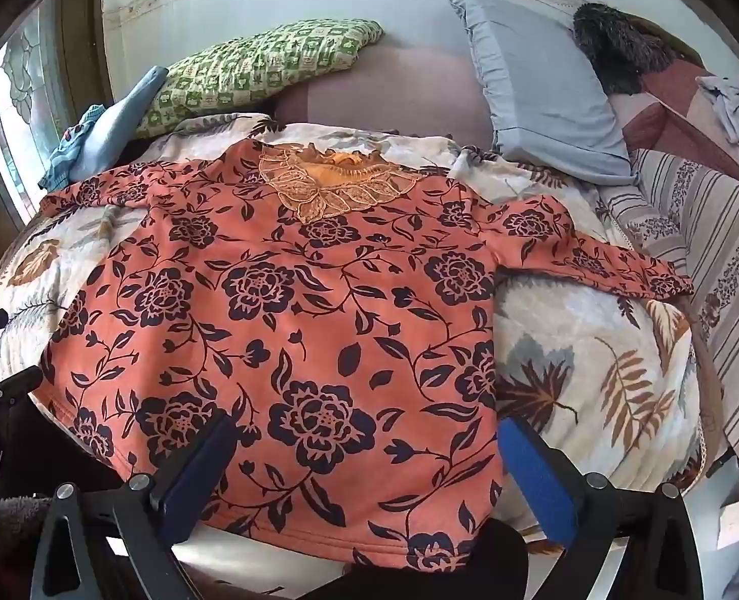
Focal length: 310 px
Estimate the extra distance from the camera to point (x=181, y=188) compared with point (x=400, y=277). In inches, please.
Just about 3.5 inches.
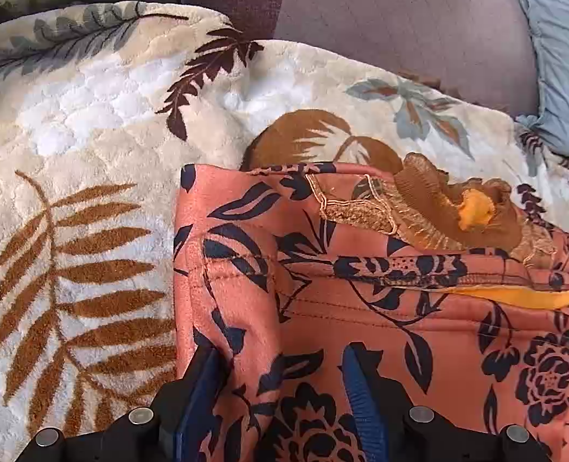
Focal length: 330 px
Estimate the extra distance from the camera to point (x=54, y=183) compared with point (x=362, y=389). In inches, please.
Just about 3.1 inches.
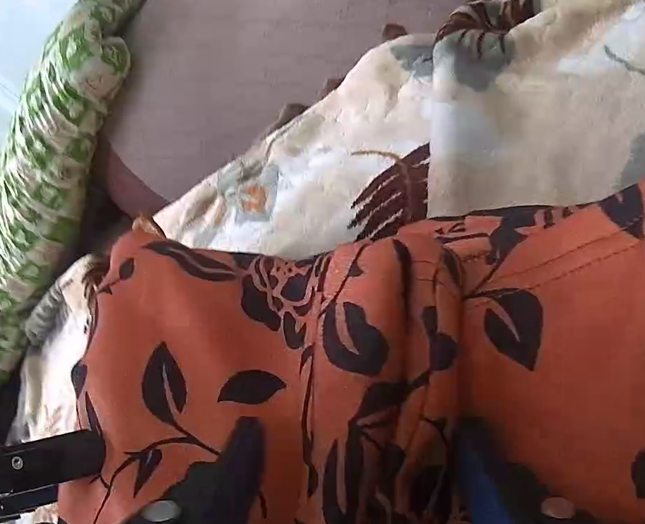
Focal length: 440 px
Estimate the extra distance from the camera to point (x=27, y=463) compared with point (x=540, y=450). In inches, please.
Just about 1.6 inches.
